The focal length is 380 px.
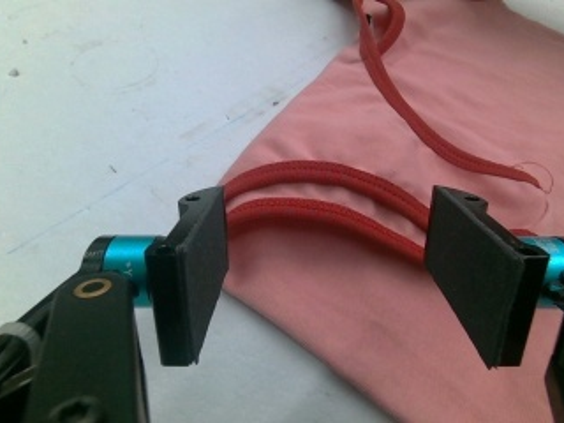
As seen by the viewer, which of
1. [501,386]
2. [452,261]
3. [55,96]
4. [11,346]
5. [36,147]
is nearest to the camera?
[11,346]

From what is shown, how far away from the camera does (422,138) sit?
0.648 ft

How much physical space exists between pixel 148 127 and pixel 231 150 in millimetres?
47

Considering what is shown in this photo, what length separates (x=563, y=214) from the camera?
0.600 ft

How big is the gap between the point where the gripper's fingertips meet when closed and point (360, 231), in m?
0.047

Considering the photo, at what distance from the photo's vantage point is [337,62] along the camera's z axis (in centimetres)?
23.6

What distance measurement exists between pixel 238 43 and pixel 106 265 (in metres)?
0.218

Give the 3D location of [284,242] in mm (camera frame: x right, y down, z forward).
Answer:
(1, 13, 161)

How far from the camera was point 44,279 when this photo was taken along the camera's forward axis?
15.0 centimetres

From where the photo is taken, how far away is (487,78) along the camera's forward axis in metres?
0.253

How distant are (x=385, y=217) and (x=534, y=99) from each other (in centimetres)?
16.3

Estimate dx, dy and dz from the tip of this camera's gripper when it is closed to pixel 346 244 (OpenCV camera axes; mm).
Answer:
(14, 6, 48)

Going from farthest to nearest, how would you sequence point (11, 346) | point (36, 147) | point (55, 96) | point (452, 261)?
point (55, 96) → point (36, 147) → point (452, 261) → point (11, 346)

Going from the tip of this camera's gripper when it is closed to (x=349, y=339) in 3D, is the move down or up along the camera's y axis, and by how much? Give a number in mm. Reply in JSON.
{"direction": "down", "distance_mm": 40}

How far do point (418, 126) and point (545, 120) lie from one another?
92mm

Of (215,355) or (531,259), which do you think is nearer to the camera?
(531,259)

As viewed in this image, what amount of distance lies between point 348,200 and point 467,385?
8.2 cm

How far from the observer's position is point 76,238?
16.1 centimetres

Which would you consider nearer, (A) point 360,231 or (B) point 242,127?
(A) point 360,231

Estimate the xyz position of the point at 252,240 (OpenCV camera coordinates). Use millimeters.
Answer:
(-12, 12, 160)

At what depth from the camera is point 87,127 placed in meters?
0.201

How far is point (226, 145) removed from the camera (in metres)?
0.199

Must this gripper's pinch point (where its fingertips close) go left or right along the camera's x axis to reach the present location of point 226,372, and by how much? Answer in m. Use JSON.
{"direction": "left", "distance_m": 0.033}

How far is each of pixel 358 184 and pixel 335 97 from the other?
0.072 m

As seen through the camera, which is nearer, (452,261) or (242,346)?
(452,261)

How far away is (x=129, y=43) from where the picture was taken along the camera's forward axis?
9.82 inches

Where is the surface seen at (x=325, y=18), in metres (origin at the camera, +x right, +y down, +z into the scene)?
(0.033, -0.146, 0.287)
